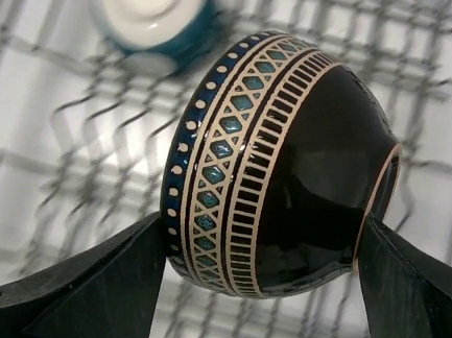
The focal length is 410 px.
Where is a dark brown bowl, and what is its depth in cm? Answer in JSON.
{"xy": [284, 157], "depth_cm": 12.1}
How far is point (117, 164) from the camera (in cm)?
39.2
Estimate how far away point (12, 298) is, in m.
0.074
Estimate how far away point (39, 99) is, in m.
0.400
